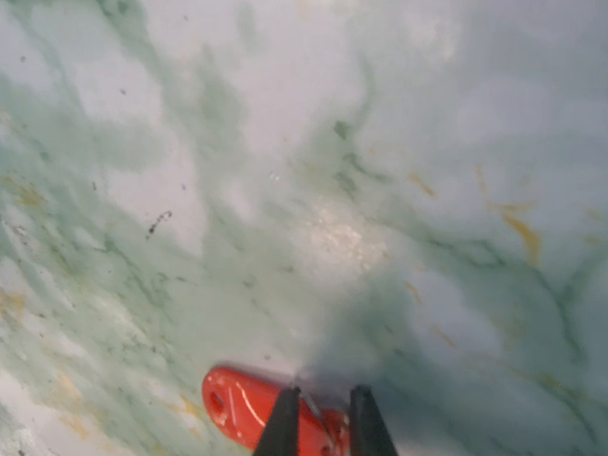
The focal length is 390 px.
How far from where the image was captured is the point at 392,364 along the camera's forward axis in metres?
0.092

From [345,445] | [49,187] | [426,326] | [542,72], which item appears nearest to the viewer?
[542,72]

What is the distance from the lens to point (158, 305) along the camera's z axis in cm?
12.7

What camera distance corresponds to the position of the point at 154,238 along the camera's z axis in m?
0.117

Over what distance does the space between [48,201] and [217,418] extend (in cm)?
8.7

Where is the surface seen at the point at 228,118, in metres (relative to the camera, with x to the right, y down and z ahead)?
(-0.017, -0.024, 0.088)

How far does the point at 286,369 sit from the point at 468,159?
71 millimetres

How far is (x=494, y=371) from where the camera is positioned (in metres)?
0.081

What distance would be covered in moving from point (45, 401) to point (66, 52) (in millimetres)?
161

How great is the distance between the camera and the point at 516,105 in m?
0.061

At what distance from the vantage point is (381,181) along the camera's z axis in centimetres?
7.7

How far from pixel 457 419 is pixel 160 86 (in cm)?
9.9

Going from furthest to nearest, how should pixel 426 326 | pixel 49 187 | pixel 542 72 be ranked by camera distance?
1. pixel 49 187
2. pixel 426 326
3. pixel 542 72

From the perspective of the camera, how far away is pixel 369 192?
0.079m

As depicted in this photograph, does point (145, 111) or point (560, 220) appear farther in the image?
point (145, 111)

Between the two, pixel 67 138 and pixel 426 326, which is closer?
pixel 426 326

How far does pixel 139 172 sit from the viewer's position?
0.109 m

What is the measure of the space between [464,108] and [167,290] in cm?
9.7

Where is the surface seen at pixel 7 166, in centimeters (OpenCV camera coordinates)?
(-10.3, -2.1, 14.0)

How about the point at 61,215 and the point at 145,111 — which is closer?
the point at 145,111

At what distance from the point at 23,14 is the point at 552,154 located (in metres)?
0.136

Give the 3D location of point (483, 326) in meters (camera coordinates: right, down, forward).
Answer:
(0.036, 0.018, 0.078)

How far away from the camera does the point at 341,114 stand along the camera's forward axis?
0.075 meters
